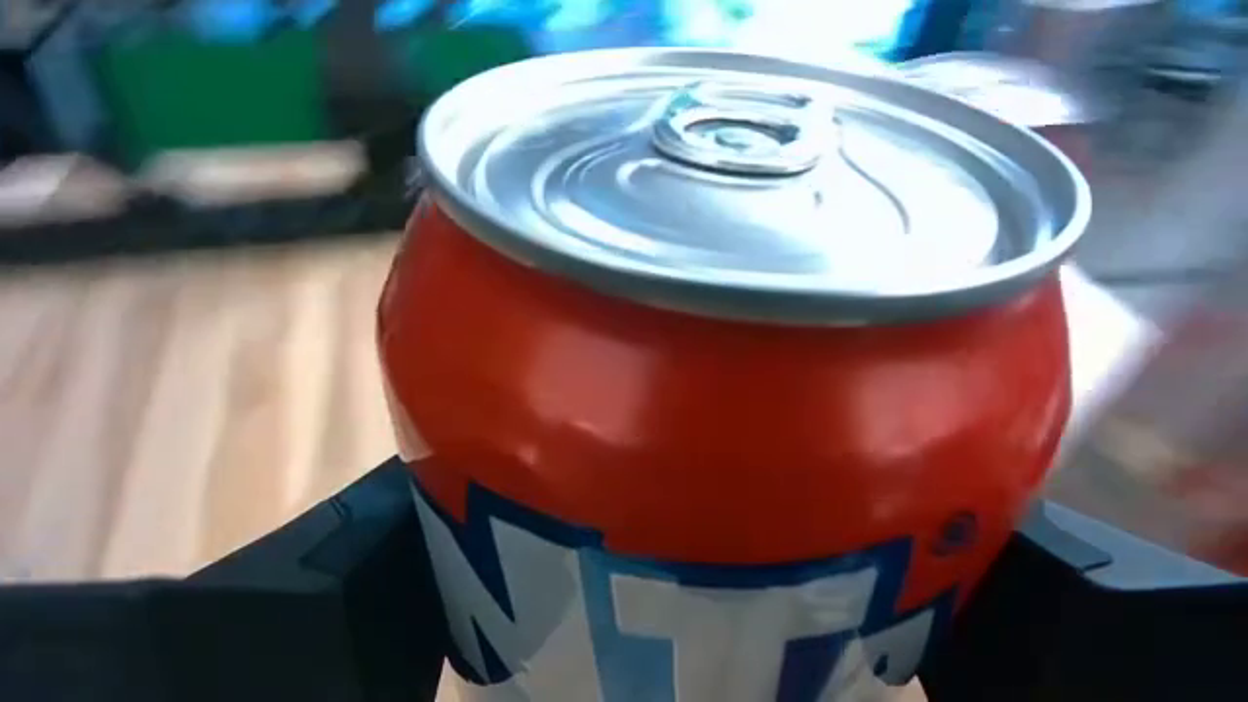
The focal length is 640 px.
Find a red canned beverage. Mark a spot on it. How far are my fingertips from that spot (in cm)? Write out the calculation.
Where the fingertips would meet: pixel (681, 452), depth ≈ 10.9 cm
Red canned beverage: pixel (722, 324), depth ≈ 5.1 cm
Ahead = object depth − fingertip depth = 5.1 − 10.9 = -5.8 cm
Right of the fingertips ≈ -0.2 cm
Down from the fingertips ≈ -2.0 cm
Distance = √(ahead² + right² + down²) = √((-5.8)² + (-0.2)² + (-2.0)²) = 6.1 cm
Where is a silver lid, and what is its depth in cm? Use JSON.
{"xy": [738, 186], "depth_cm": 6.2}
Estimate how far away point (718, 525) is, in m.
0.053
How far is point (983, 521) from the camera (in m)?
0.059
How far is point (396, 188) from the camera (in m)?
0.564
